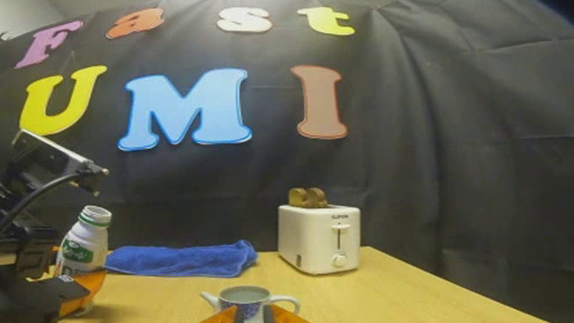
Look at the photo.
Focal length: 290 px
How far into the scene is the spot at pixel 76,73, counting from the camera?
73.5 centimetres
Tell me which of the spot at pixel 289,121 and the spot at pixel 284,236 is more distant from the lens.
the spot at pixel 289,121
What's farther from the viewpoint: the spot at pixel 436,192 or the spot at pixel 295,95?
the spot at pixel 295,95
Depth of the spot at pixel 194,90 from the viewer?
77.6 centimetres
